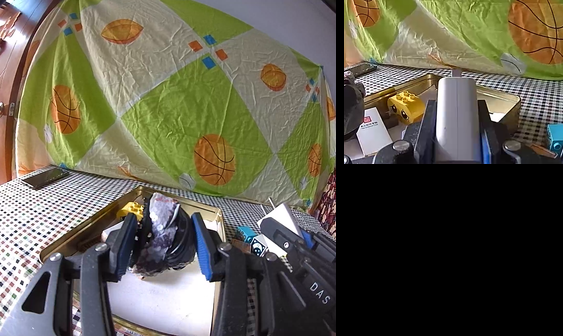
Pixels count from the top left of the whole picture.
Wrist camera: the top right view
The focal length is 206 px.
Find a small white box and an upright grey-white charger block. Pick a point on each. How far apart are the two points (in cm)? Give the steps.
Small white box: at (373, 130), depth ≈ 23.5 cm
Upright grey-white charger block: at (457, 124), depth ≈ 9.1 cm
Offset across the image ≈ 12.3 cm
Depth offset = 23.5 - 9.1 = 14.4 cm
Straight-line distance = sqrt(offset across the image^2 + depth offset^2) = sqrt(12.3^2 + 14.4^2) = 18.9 cm
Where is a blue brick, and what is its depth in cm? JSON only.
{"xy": [559, 135], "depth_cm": 22.1}
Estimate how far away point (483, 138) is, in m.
0.085
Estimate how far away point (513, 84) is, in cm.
45.3
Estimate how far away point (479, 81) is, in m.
0.486
